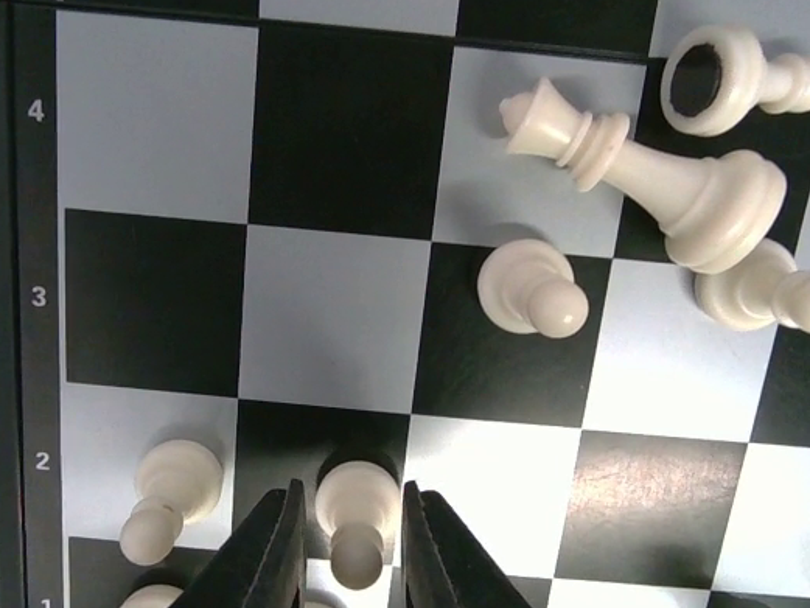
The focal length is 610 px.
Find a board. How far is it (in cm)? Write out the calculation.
Location: (268, 185)
Endpoints: (22, 306), (695, 306)
Apparent span = 695 - 22 = 673 px
Physical span ~ 11.9 cm
Depth = focal length * physical span / apparent span = 610 * 11.9 / 673 = 10.8 cm
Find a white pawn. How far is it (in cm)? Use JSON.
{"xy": [527, 290], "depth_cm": 9.1}
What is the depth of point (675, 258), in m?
0.10
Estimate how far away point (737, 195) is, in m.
0.09
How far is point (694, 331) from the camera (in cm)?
10.7
